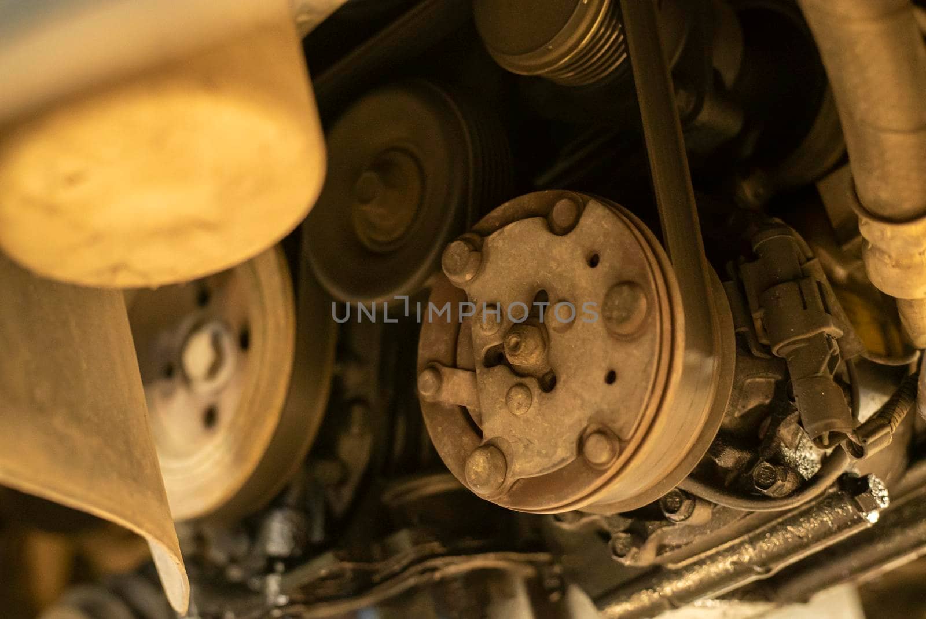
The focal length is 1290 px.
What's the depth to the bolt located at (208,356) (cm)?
59.7
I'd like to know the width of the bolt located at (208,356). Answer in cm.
3.2
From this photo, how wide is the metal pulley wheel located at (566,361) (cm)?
11.1
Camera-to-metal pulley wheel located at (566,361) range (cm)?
43.8
